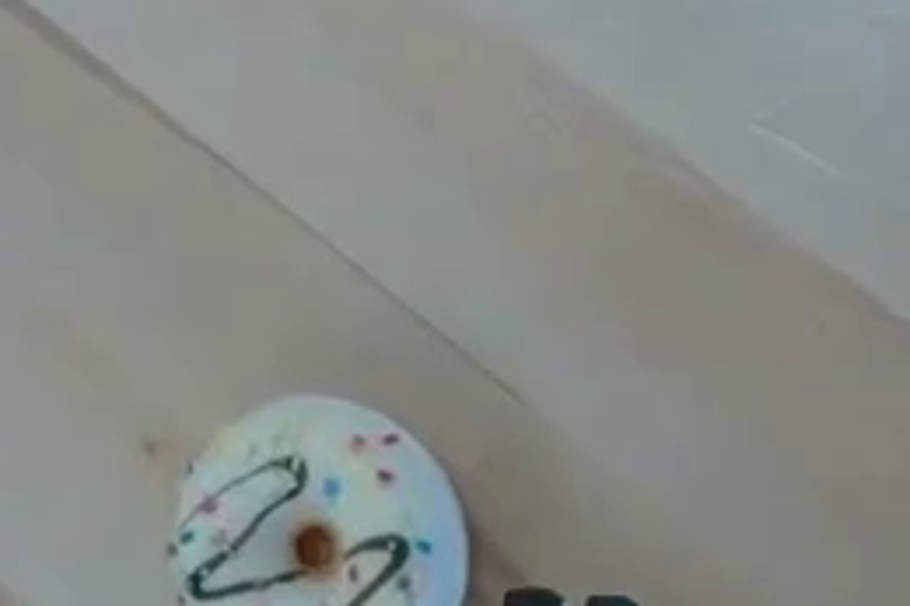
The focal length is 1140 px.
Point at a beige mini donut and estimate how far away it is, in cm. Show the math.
Location: (316, 555)
Edge pixels: (169, 548), (463, 548)
Span in the image = 463 − 169 = 294 px
Real span ≈ 4.8 cm
Depth = focal length × real span ÷ span in the image = 1140 × 4.8 ÷ 294 = 18.6 cm
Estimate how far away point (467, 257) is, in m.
0.18
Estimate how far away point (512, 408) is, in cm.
18.2
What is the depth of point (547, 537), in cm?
18.1
